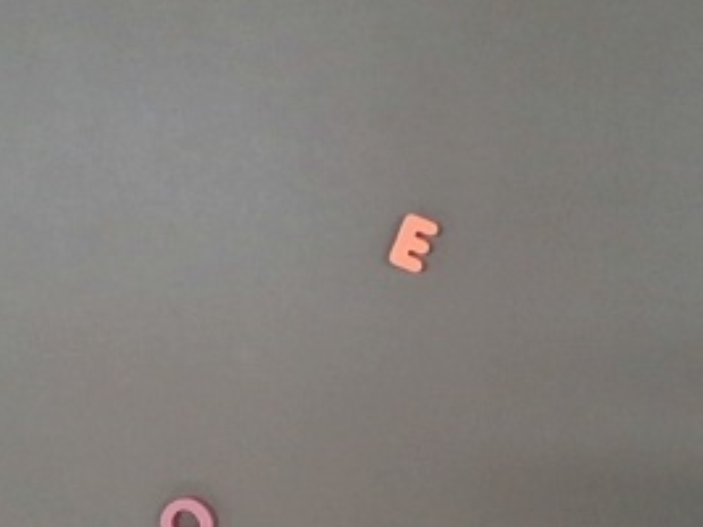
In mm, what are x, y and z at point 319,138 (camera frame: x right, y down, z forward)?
(-20, -74, 614)

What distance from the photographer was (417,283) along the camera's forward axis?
0.612 metres

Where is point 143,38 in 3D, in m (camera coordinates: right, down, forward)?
(-0.127, -0.136, 0.620)

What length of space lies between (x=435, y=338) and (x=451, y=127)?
124 mm

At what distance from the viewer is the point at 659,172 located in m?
0.600

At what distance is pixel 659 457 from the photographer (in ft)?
1.982

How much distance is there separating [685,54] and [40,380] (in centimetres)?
43.2

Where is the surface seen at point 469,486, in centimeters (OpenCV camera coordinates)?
(7.0, 13.4, 61.3)

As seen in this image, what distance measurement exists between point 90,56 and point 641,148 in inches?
13.08

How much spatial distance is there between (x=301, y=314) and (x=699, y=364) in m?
0.234

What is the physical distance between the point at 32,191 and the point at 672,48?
0.390 meters

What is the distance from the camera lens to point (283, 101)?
615 mm

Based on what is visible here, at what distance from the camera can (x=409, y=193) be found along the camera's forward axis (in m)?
0.611

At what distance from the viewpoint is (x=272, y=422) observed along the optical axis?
621mm

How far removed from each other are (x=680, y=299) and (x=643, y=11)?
0.166 m

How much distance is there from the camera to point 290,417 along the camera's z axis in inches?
24.41

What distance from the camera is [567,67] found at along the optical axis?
602 millimetres

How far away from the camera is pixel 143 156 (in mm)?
622
